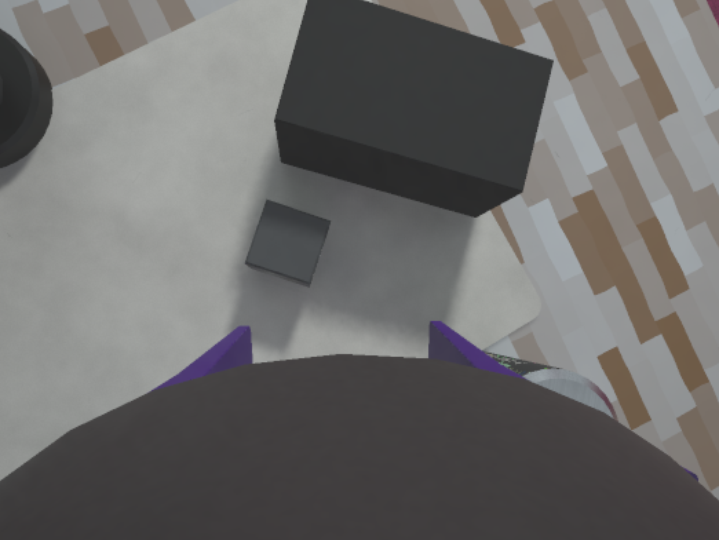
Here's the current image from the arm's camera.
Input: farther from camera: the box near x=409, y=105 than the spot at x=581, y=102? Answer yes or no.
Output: No
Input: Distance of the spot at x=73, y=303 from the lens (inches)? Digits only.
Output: 13.2
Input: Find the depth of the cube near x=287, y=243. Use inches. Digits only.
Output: 12.2
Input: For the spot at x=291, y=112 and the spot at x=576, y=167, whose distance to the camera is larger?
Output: spot at x=576, y=167
